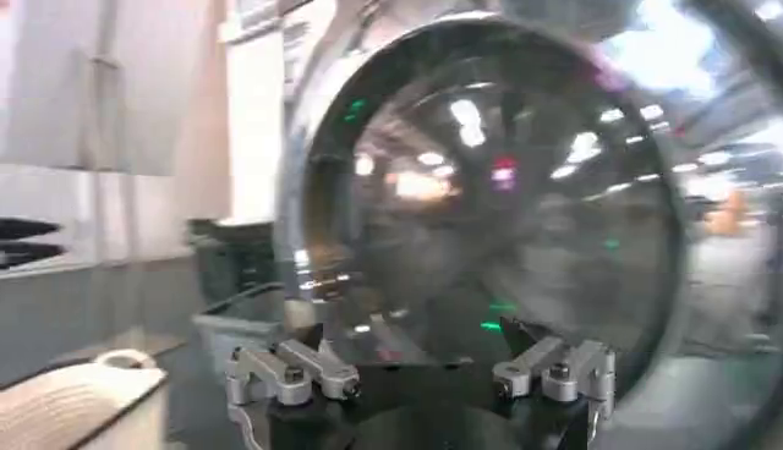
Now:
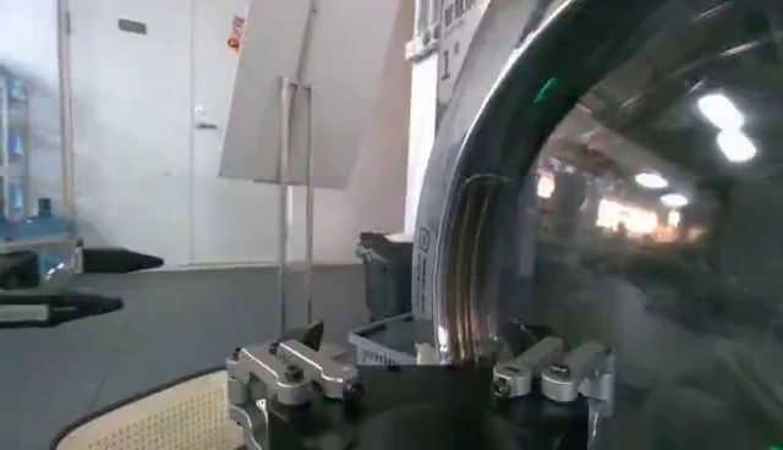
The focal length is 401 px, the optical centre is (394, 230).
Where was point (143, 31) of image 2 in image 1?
out of view
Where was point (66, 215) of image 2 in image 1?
out of view
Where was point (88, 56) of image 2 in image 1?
out of view
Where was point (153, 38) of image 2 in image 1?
out of view
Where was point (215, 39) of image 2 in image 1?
out of view
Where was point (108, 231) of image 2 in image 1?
out of view
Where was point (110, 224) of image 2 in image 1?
out of view
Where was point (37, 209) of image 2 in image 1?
out of view
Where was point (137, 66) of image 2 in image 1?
out of view
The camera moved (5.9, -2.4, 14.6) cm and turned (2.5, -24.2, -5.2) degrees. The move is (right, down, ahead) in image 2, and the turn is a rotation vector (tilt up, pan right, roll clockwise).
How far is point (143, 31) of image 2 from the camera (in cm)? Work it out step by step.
In image 1: out of view, so can't triangulate
Depth ≈ 280.0 cm
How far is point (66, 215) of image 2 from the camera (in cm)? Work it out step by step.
In image 1: out of view, so can't triangulate
Depth ≈ 268.3 cm
